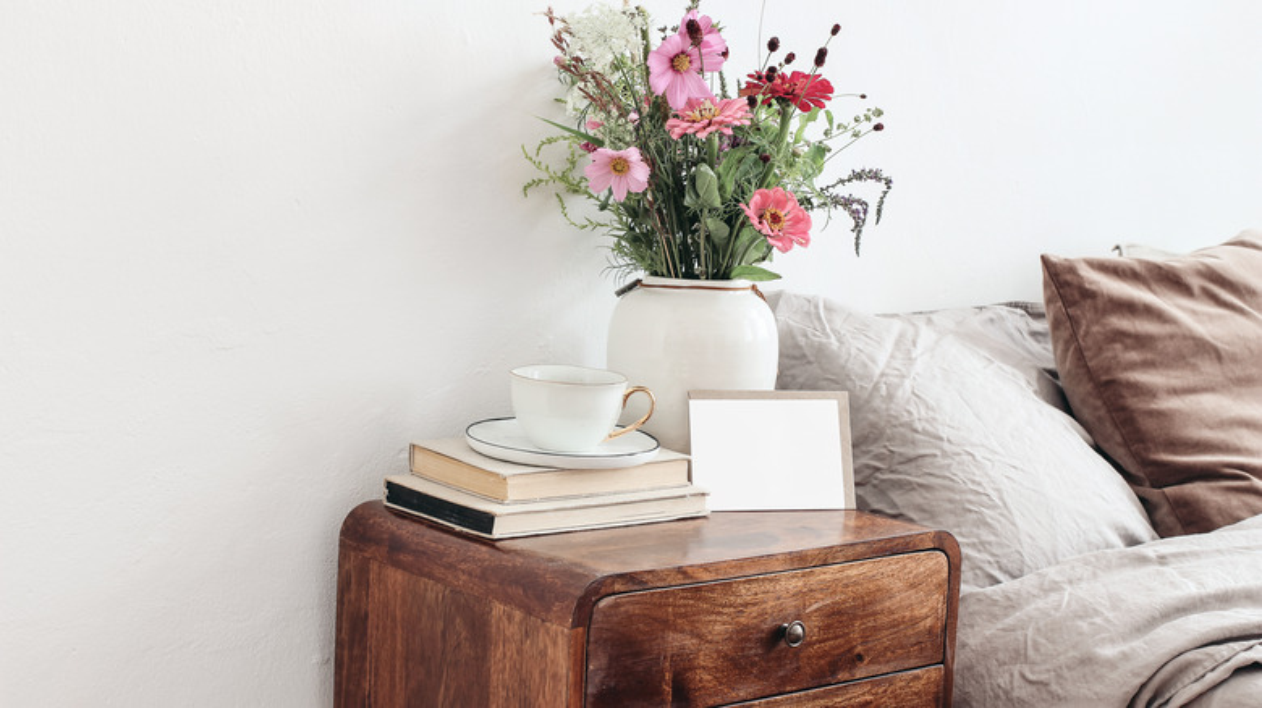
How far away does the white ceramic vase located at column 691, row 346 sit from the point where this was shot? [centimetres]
151.4 cm.

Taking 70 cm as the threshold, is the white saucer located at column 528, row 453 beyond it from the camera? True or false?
True.

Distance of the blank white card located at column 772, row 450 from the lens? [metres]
1.518 m.

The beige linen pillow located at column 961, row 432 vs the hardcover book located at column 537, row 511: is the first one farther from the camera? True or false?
True.

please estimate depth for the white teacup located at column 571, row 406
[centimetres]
139.0 cm.

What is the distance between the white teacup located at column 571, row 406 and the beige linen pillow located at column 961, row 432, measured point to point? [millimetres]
420 mm.

